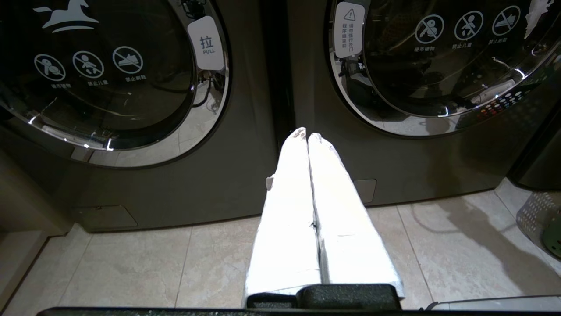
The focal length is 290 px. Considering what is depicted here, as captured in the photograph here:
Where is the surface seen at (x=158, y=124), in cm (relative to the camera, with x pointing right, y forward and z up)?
(-28.5, 65.8, 8.0)

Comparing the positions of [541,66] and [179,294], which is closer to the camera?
[541,66]

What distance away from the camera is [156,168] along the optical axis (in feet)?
2.44

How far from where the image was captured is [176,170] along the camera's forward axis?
2.469ft

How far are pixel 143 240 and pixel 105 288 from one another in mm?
162

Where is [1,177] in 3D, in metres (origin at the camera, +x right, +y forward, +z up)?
(-0.772, 0.780, -0.052)

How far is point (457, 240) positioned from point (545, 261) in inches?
8.08

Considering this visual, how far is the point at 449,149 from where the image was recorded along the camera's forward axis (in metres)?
0.76

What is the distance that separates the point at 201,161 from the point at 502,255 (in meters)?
0.84

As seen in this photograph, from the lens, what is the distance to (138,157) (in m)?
0.70

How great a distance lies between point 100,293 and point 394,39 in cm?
99.4

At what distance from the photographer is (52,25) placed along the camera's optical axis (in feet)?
1.66

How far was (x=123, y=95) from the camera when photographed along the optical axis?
60.4 cm

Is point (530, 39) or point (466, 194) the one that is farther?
point (466, 194)

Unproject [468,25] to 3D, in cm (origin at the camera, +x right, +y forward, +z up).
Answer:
(35.3, 54.0, 25.4)

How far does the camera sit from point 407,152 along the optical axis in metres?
0.75

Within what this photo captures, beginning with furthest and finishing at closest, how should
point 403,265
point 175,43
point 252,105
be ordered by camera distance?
point 403,265, point 252,105, point 175,43

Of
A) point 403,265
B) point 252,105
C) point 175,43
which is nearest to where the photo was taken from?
point 175,43

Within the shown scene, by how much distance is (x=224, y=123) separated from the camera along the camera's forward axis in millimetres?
671

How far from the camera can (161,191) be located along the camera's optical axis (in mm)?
804

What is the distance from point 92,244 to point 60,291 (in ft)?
0.51

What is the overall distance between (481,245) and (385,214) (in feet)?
0.86

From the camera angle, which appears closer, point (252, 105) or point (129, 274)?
point (252, 105)
